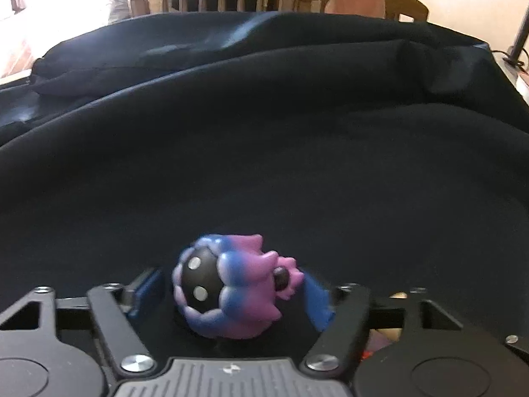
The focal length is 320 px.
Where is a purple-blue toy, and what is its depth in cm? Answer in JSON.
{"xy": [228, 285], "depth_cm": 12.7}
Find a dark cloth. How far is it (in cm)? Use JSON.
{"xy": [382, 156], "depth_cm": 24.1}
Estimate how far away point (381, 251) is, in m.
0.189
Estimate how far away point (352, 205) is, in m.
0.212
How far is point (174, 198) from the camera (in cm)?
20.9
